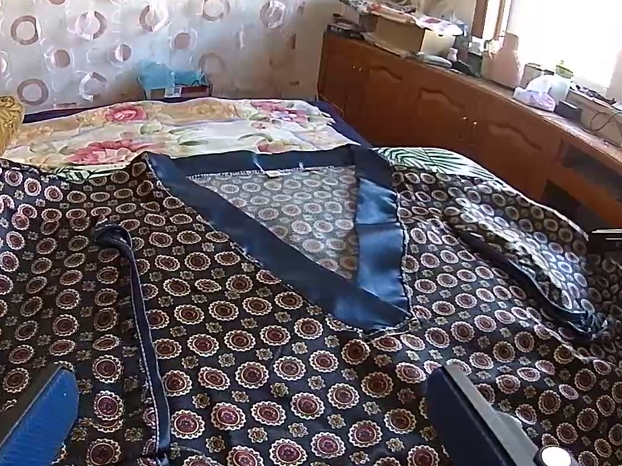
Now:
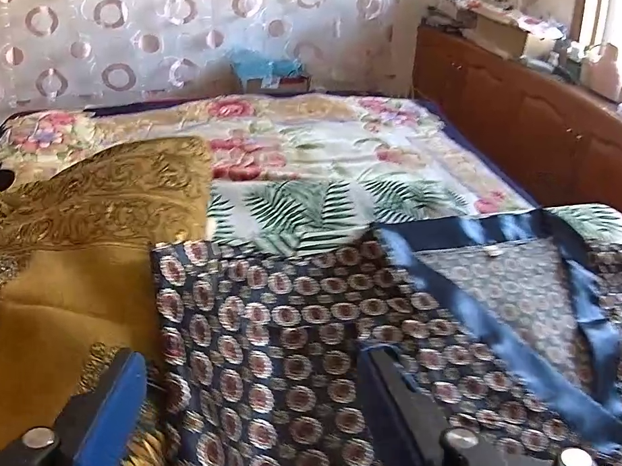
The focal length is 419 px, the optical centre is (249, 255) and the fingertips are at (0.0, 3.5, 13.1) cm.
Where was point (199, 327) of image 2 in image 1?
out of view
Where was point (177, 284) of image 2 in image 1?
out of view
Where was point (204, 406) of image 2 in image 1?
out of view
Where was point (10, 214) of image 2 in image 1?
out of view
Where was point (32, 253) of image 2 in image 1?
out of view
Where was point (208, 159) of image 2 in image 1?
[15, 112]
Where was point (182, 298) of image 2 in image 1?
out of view
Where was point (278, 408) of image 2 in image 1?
[22, 270]
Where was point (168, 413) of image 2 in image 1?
out of view
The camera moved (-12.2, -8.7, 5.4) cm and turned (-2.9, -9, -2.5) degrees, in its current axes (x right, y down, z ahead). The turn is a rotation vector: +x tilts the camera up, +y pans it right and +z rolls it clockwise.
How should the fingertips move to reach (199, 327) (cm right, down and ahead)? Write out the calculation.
Match in image 1: out of view, so can't triangulate
Estimated depth ≈ 18.8 cm
Right of the camera = (x - centre x) × depth / focal length = (199 - 249) × 18.8 / 419 = -2.2 cm
Down from the camera = (y - centre y) × depth / focal length = (327 - 255) × 18.8 / 419 = 3.2 cm
Offset = (right, down, depth) - fingertips = (-2.2, 3.2, 18.8) - (0.0, 3.5, 13.1) = (-2.2, -0.3, 5.7) cm
Between the fingers? no
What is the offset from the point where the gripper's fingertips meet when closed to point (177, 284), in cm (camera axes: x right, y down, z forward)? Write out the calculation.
Match in image 1: out of view, so can't triangulate
Estimated depth ≈ 18.5 cm
Right of the camera = (x - centre x) × depth / focal length = (177 - 249) × 18.5 / 419 = -3.2 cm
Down from the camera = (y - centre y) × depth / focal length = (284 - 255) × 18.5 / 419 = 1.3 cm
Offset = (right, down, depth) - fingertips = (-3.2, 1.3, 18.5) - (0.0, 3.5, 13.1) = (-3.2, -2.2, 5.4) cm
Between the fingers? no
